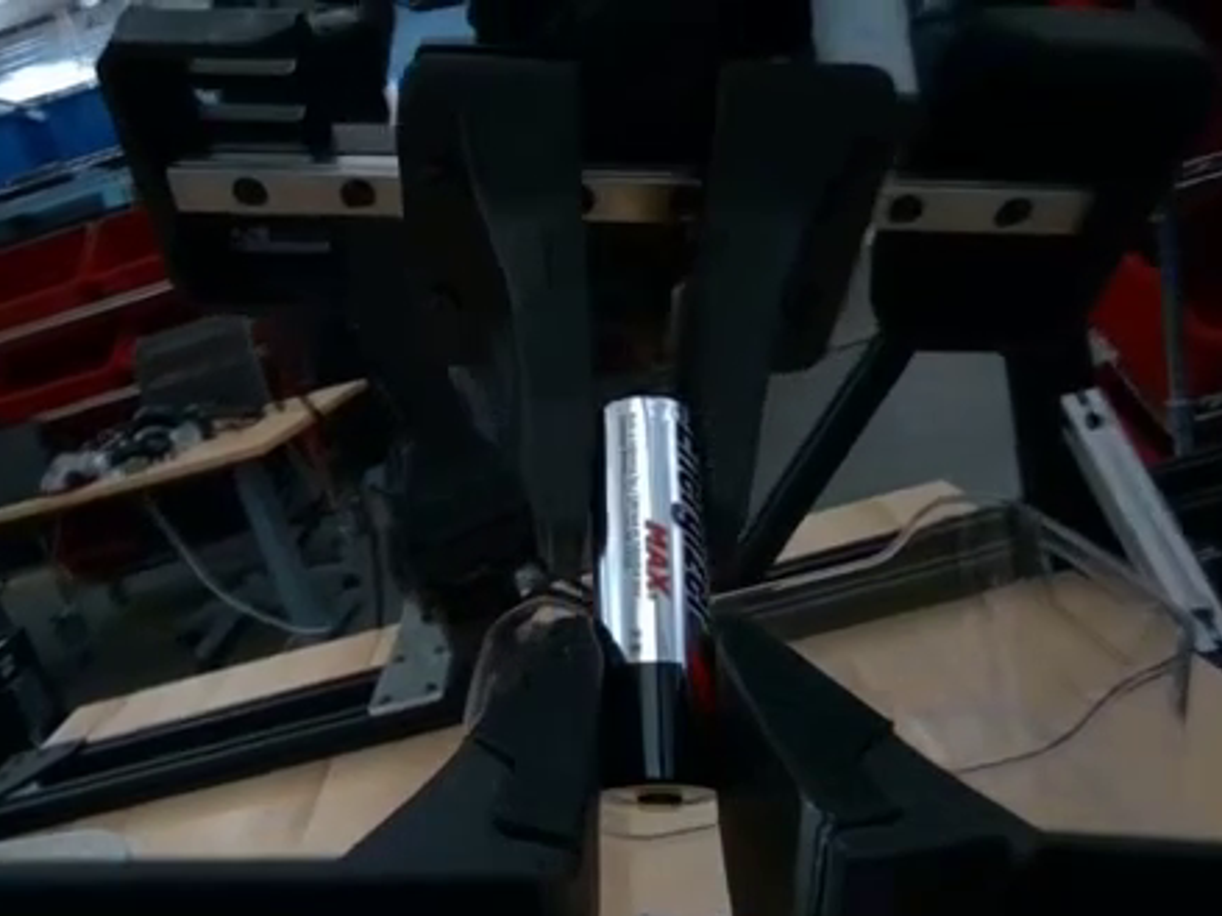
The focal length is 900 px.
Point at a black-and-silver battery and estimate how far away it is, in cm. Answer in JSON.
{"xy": [652, 586], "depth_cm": 10.5}
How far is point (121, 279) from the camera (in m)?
3.08
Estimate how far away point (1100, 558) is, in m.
0.50
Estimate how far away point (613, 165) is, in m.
0.16
